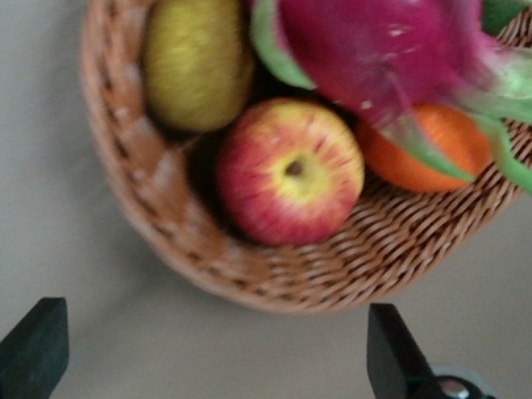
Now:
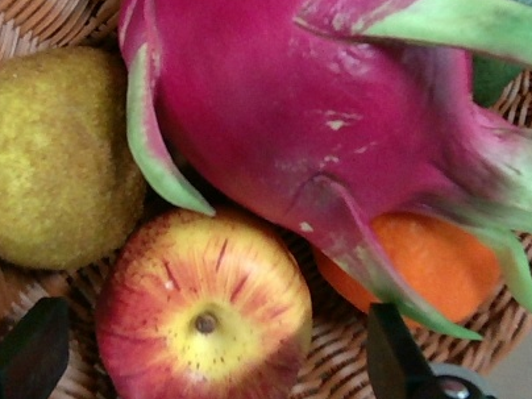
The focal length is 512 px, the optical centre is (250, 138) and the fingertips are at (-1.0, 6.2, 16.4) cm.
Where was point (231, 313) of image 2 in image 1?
[313, 161]
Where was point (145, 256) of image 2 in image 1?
[258, 122]
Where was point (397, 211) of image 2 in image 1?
[424, 102]
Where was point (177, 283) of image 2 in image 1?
[280, 139]
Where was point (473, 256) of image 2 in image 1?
[473, 139]
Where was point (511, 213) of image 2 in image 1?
[500, 102]
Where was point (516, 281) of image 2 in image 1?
[501, 155]
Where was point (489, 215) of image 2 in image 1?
[485, 104]
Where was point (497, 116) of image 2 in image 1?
[496, 41]
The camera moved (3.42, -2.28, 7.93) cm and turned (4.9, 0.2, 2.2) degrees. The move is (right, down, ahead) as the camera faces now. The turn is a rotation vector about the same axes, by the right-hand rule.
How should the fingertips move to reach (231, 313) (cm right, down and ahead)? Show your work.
Match in image 1: (313, 161)
Lens distortion: small
Corrected for the turn = (313, 161) rotated by (-4.9, -0.2, -2.2) degrees = (313, 203)
Disparity in y = 203 - 313 = -110 px
Pixels from centre = 203 - 138 = 65 px
Depth = (focal length × move down - pixels from centre × move ahead) / disparity = (512 × (-2.28) - 65 × 7.93) / (-110) = (-1167.36 - 515.45) / (-110) = -1682.81 / (-110) = 15.3 cm
Right of the camera = (x - centre x) × depth / focal length = (231 - 250) × 15.3 / 512 = -0.6 cm
Down from the camera = (y - centre y) × depth / focal length = (313 - 138) × 15.3 / 512 = 5.2 cm
Offset = (right, down, depth) - fingertips = (-0.6, 5.2, 15.3) - (-1.0, 6.2, 16.4) = (0.4, -1.0, -1.1) cm
Between the fingers? maybe
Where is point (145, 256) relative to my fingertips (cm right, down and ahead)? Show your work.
Match in image 1: (258, 122)
Lens distortion: small
Corrected for the turn = (258, 122) rotated by (-4.9, -0.2, -2.2) degrees = (256, 166)
Disparity in x = 256 - 145 = 111 px
Pixels from centre = 256 - 250 = 6 px
Depth = (focal length × move right - pixels from centre × move ahead) / disparity = (512 × 3.42 - 6 × 7.93) / 111 = (1751.04 - 47.58) / 111 = 1703.46 / 111 = 15.3 cm
Right of the camera = (x - centre x) × depth / focal length = (145 - 250) × 15.3 / 512 = -3.1 cm
Down from the camera = (y - centre y) × depth / focal length = (256 - 138) × 15.3 / 512 = 3.5 cm
Offset = (right, down, depth) - fingertips = (-3.1, 3.5, 15.3) - (-1.0, 6.2, 16.4) = (-2.1, -2.7, -1.1) cm
Between the fingers? no
